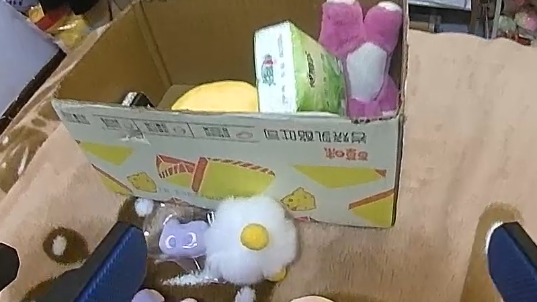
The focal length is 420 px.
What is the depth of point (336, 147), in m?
0.229
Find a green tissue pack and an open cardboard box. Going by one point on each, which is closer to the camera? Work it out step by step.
Green tissue pack: pixel (296, 72), depth ≈ 22.4 cm
Open cardboard box: pixel (245, 156), depth ≈ 24.8 cm
Depths: 22.4 < 24.8
Closer to the camera: green tissue pack
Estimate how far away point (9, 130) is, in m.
0.451
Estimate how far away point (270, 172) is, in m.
0.256
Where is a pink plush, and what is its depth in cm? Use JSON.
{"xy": [366, 55], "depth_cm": 30.0}
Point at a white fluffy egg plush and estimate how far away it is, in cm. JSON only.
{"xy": [252, 240], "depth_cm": 22.5}
